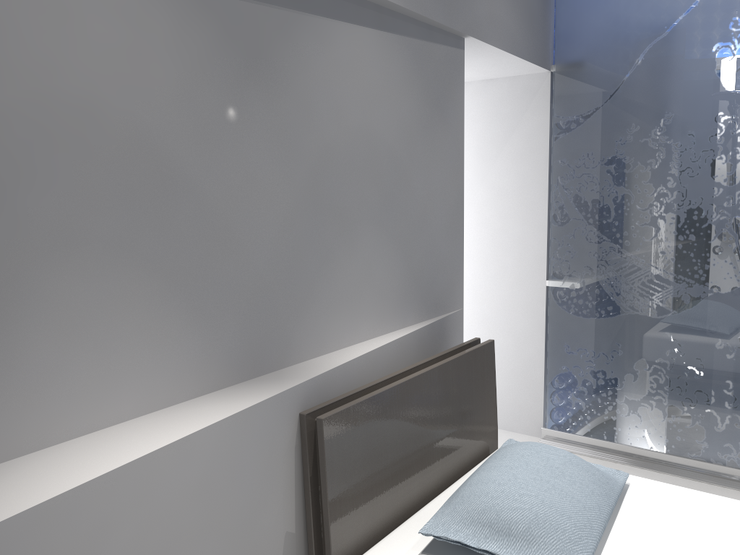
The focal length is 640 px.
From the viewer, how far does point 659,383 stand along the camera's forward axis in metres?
3.18

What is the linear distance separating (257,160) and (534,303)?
2.25 metres

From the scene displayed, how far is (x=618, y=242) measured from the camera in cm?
322

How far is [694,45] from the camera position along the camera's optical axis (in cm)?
292

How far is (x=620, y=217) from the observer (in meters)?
3.20

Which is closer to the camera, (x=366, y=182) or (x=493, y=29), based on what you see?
(x=366, y=182)

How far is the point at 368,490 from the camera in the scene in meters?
1.81

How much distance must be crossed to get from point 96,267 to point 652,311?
269 cm

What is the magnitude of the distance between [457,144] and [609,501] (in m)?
1.42

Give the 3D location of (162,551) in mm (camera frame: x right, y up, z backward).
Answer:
(-419, -555, -1297)

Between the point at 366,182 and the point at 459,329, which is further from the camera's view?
the point at 459,329

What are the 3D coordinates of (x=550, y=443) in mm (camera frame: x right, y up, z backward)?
(992, -912, -3524)

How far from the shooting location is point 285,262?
181 cm

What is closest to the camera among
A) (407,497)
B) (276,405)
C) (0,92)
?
(0,92)

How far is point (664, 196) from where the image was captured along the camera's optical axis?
307 centimetres

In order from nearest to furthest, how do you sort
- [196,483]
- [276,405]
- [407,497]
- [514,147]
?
[196,483] → [276,405] → [407,497] → [514,147]

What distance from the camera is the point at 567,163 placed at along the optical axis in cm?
332

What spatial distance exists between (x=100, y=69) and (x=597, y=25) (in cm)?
261

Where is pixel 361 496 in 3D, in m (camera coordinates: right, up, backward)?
(-0.02, -0.61, -1.79)

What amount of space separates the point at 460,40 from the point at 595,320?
64.0 inches

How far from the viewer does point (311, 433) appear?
1704 mm

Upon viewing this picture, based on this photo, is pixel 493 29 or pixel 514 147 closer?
pixel 493 29

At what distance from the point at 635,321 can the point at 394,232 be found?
162 cm
